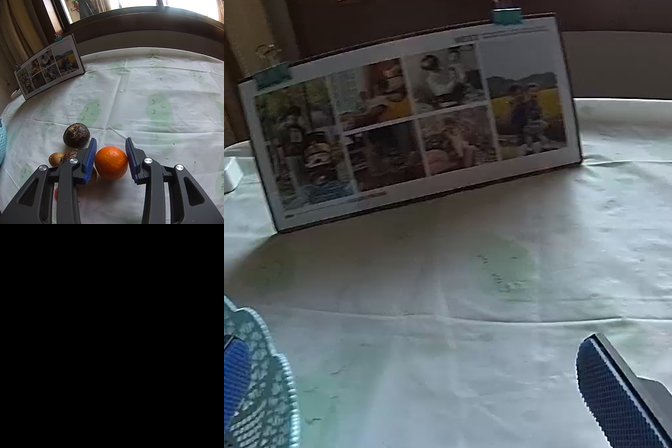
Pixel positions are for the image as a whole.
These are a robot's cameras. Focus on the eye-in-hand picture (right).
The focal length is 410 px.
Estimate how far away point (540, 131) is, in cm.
35.3
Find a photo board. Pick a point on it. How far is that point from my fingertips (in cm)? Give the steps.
Where the fingertips would meet: pixel (410, 332), depth ~ 13.1 cm
Photo board: pixel (408, 122), depth ~ 34.4 cm
Forward = object depth - fingertip depth = 34.4 - 13.1 = 21.3 cm
Right of the fingertips ~ -0.1 cm
Down from the fingertips ~ -12.4 cm
Total distance = sqrt(forward**2 + right**2 + down**2) = sqrt(21.3**2 + (-0.1)**2 + (-12.4)**2) = 24.6 cm
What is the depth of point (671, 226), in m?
0.269
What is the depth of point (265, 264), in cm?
33.1
